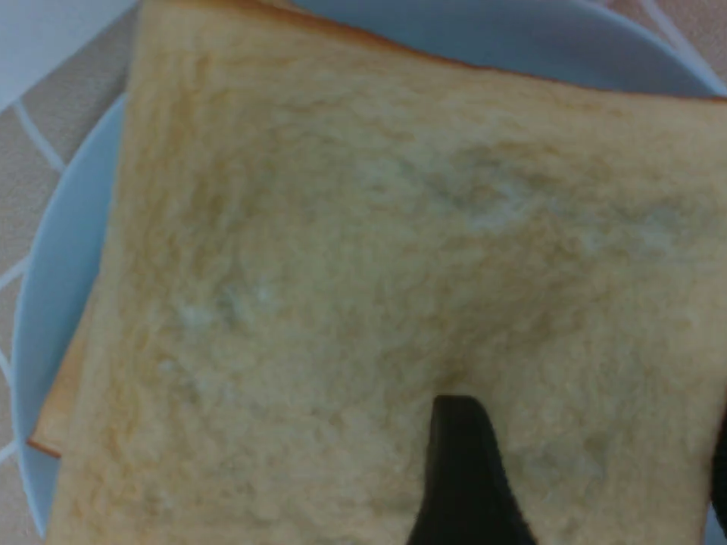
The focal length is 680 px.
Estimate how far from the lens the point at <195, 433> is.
11.9 cm
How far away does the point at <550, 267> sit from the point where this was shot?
11.6 cm
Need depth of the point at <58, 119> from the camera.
19.5 cm
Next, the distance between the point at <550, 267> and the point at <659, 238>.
1.8 cm
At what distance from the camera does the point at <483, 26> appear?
15.9 cm
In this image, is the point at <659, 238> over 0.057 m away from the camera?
yes
